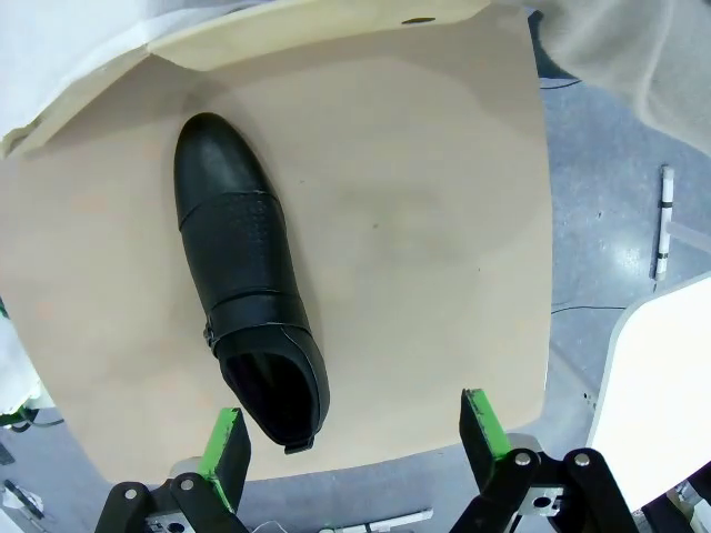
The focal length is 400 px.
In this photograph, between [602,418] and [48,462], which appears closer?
[602,418]

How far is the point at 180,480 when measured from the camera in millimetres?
93

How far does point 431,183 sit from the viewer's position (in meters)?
0.330

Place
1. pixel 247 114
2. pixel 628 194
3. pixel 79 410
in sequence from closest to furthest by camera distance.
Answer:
pixel 247 114 → pixel 79 410 → pixel 628 194

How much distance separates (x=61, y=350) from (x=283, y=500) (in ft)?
5.394

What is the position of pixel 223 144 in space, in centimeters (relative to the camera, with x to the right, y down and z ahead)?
(-9.5, -9.7, 27.2)

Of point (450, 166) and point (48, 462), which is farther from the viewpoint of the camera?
point (48, 462)

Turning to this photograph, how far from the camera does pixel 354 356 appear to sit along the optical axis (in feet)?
1.270

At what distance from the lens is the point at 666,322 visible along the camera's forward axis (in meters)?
0.412

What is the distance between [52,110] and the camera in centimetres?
19.3

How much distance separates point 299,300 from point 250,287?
0.139 ft

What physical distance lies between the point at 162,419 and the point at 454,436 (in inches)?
13.32

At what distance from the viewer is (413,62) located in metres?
0.292

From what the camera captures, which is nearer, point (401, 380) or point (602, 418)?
point (401, 380)

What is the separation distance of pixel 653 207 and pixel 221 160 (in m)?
1.656

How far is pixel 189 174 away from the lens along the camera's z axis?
10.86 inches

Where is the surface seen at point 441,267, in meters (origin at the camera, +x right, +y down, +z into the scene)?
(0.079, -0.010, 0.359)

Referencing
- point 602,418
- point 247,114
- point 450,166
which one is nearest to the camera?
point 247,114

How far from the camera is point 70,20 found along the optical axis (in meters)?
0.172

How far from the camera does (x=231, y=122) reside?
0.300m

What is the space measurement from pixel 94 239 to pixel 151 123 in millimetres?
123

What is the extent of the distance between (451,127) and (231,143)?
0.177 meters

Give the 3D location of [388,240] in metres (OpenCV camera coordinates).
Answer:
(0.029, -0.032, 0.346)
